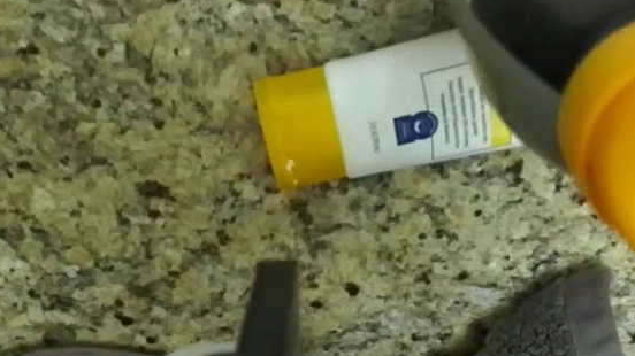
what depth is the spot at pixel x=282, y=183 at
Roughly is fine. Spell it out.
Thirty centimetres.
Which lies at the greater depth: the spot at pixel x=337, y=33 or the spot at pixel x=620, y=296?
The spot at pixel x=620, y=296.
The spot at pixel x=192, y=265 — depth? Roughly is fine. Spell it out.
Thirty-five centimetres.
Find the depth of the spot at pixel x=560, y=311. Roughly is fine. Spell it out.
Thirty-two centimetres.
Estimate depth: the spot at pixel x=252, y=80. Roughly is fine. Spell it out.
Thirty-one centimetres.
